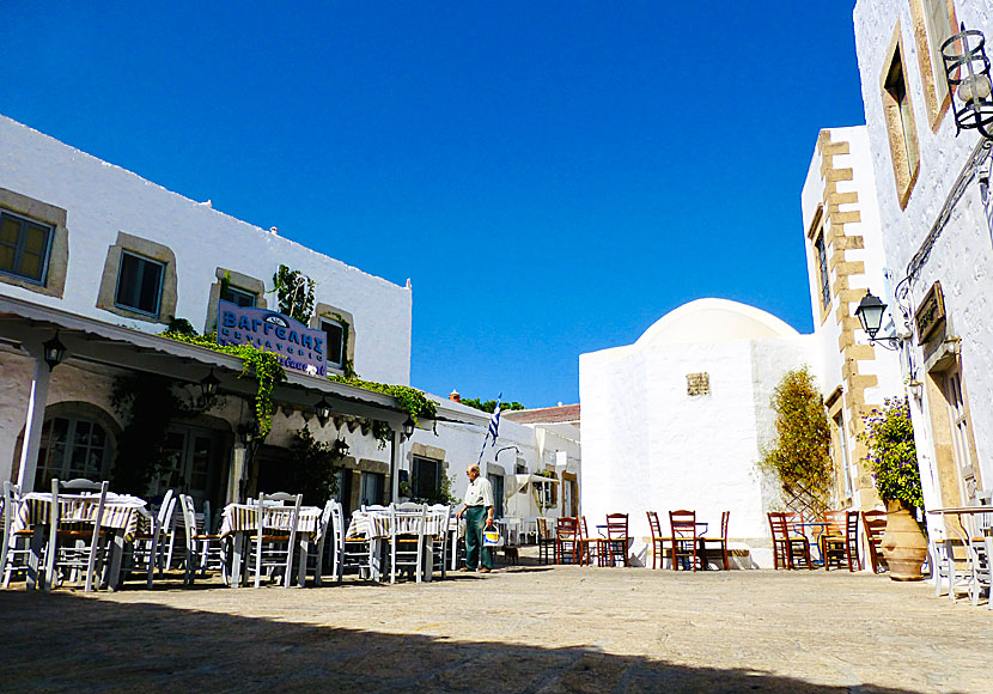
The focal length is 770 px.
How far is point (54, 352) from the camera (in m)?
7.79
